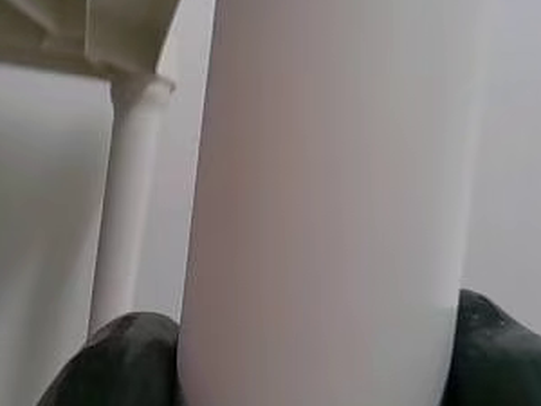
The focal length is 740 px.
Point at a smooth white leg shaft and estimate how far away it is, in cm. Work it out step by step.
Position in the image: (329, 226)
Endpoints: (190, 261), (456, 289)
Apparent size = √((456 − 190)² + (289 − 261)²) = 267 px
Actual size ≈ 2.8 cm
Depth = focal length × actual size ÷ apparent size = 740 × 2.8 ÷ 267 = 7.8 cm
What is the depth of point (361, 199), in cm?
7.1
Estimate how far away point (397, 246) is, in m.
0.07
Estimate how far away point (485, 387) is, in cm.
7.2
